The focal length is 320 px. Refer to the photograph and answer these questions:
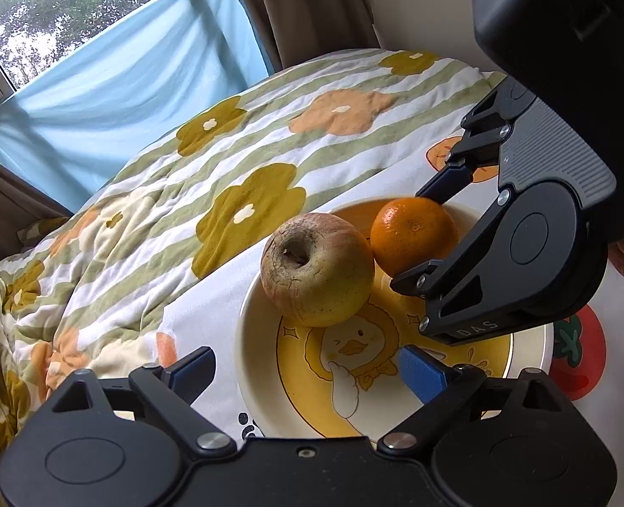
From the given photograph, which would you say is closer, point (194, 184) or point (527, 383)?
point (527, 383)

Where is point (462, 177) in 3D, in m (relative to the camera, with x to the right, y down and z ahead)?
(0.090, -0.047, 0.171)

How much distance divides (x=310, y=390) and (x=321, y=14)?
4.961 ft

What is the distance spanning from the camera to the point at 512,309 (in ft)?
0.272

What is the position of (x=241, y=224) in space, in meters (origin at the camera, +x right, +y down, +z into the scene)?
(-0.135, -0.057, 0.601)

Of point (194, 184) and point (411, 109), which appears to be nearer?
point (411, 109)

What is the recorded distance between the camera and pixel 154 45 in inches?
40.13

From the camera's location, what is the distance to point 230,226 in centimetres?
61.2

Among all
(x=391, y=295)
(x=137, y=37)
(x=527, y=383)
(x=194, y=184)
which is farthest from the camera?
(x=137, y=37)

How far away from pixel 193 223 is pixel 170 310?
438 millimetres

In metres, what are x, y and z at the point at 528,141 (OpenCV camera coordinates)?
(0.086, -0.047, 0.099)

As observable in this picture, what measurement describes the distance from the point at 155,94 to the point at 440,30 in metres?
1.213

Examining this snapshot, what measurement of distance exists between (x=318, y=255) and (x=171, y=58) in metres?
1.405

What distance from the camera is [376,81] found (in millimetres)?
862

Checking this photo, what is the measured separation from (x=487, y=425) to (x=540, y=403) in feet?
0.108

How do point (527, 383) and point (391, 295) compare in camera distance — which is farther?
point (391, 295)

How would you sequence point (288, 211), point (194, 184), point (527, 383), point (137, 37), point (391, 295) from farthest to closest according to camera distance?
point (137, 37) > point (194, 184) > point (288, 211) > point (391, 295) > point (527, 383)

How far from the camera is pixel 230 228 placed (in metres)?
0.607

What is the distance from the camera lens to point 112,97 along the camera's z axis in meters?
1.049

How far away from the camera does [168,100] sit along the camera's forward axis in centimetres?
119.8

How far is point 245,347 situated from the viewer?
192mm

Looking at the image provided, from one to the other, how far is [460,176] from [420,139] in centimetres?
52.6

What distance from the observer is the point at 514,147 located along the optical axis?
10.8cm
